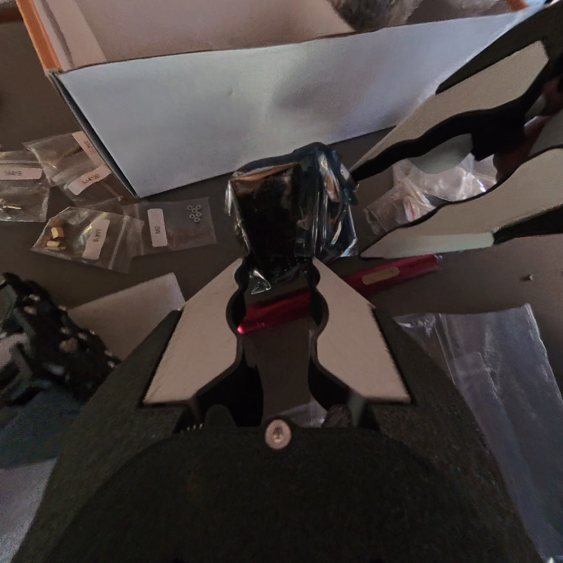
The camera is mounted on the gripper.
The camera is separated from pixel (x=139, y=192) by 17.4 cm.
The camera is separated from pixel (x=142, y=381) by 6.6 cm.
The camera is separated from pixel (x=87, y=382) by 10.4 cm.
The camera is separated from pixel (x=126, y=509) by 4.1 cm.
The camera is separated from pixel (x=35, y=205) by 16.7 cm.
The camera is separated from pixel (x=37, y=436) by 10.3 cm.
